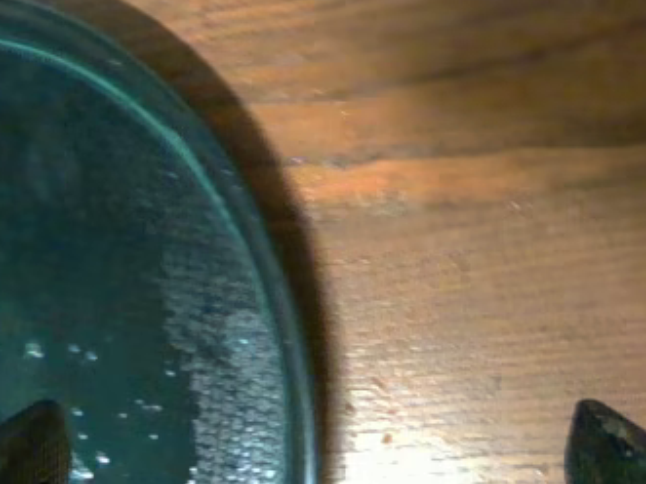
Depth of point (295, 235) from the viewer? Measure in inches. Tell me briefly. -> Approximately 9.4 inches.
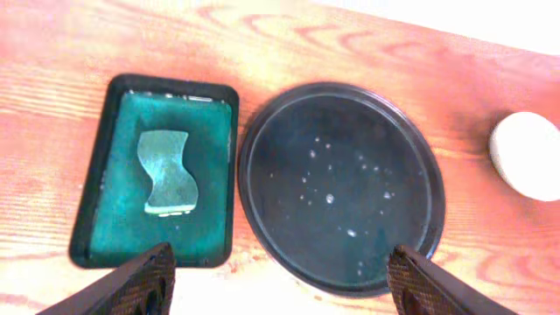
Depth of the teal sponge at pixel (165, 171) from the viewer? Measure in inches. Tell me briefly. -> Approximately 15.2 inches.
